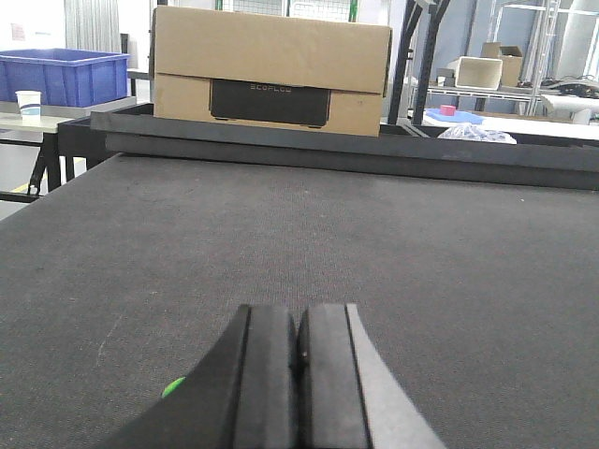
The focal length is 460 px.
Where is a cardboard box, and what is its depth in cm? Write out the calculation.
Pixel: (272, 69)
Endpoints: (154, 62), (387, 82)
Apparent span = sqrt((387 - 154)**2 + (82 - 62)**2) = 234 px
Real span ~ 45.8 cm
Distance from the camera = focal length * real span / apparent span = 460 * 45.8 / 234 = 90.0 cm
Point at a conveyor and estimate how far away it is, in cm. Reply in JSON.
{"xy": [282, 233], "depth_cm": 60.6}
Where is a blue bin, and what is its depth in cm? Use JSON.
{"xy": [65, 78], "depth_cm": 139.5}
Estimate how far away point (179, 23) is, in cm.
87.6
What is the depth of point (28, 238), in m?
0.545
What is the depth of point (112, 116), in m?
0.894
